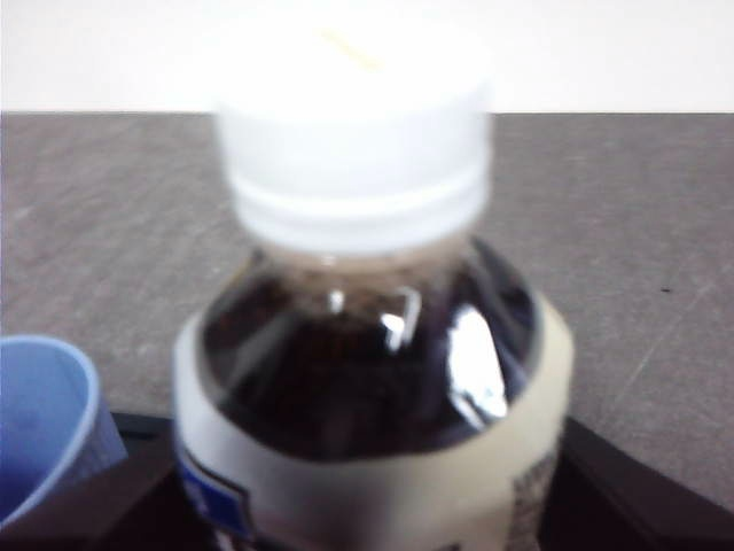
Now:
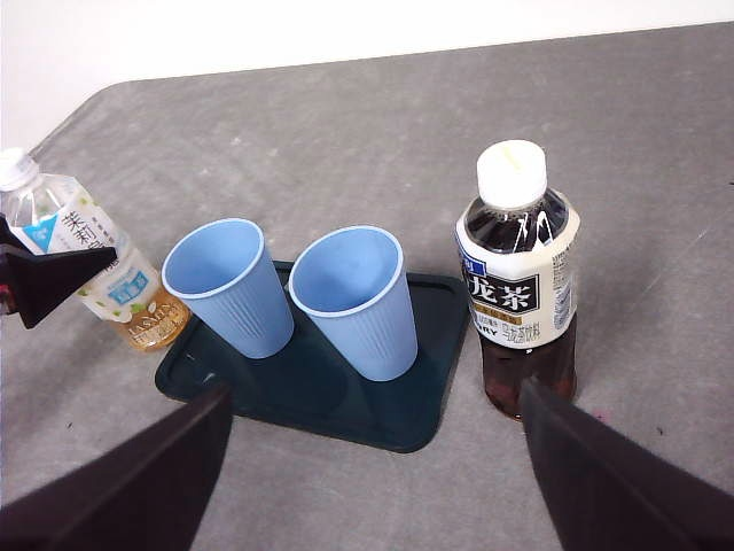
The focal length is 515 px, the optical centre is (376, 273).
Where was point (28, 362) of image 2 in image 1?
out of view
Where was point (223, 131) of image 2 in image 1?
out of view
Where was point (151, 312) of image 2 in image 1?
out of view
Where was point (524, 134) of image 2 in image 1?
hidden
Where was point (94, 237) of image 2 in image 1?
out of view
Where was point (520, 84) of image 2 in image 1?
hidden
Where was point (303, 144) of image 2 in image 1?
[72, 204]
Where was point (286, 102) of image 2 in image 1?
[67, 152]
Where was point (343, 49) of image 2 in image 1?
[164, 99]
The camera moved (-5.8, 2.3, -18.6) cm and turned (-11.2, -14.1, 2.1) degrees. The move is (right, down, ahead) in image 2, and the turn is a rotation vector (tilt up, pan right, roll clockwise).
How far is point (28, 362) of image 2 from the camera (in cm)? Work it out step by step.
Match in image 1: out of view, so can't triangulate
Depth by eye ≈ 53.2 cm
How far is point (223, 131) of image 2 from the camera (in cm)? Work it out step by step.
Match in image 1: out of view, so can't triangulate
Depth by eye ≈ 74.2 cm
